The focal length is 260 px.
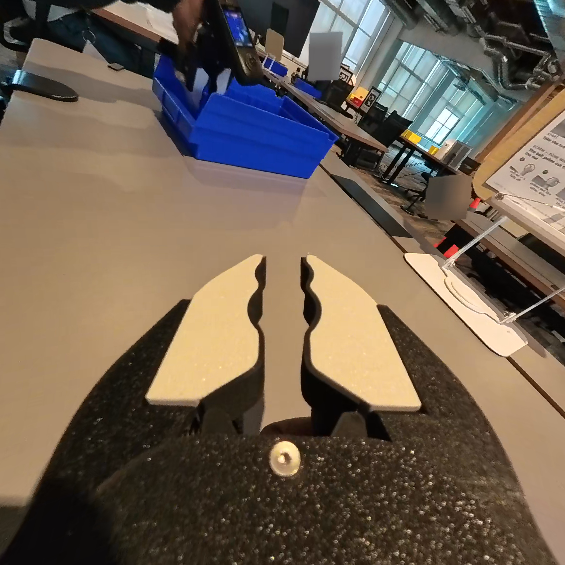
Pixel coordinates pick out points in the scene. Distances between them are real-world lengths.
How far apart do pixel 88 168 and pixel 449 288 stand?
569 millimetres

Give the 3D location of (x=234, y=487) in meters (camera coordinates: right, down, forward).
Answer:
(-0.008, 0.035, 0.046)

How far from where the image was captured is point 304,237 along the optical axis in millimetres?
392

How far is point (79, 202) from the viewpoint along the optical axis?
0.250 meters

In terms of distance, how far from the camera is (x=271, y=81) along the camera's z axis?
3014mm

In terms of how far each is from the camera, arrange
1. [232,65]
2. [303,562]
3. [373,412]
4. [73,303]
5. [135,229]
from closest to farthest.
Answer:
[303,562], [373,412], [73,303], [135,229], [232,65]

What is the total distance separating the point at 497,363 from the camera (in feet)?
1.249

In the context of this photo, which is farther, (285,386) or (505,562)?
(285,386)

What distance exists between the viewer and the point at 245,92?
1.839ft

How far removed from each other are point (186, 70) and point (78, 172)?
0.266 meters

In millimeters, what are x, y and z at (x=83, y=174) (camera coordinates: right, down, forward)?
(-212, -115, 277)

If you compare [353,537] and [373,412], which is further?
[373,412]

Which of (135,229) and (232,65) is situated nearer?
(135,229)

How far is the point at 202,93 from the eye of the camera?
1.589 ft

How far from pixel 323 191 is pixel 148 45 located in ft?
5.115

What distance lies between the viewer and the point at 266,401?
0.197 metres

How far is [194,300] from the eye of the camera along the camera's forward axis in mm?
92

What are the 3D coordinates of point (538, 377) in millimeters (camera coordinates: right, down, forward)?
(393, 144, 406)

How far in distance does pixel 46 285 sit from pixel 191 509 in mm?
210

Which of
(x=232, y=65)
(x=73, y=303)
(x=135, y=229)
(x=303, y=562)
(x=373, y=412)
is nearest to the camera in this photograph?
(x=303, y=562)

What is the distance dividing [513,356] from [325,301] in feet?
1.606

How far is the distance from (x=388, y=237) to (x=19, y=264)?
1.807 feet

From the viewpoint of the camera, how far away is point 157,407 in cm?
6.2
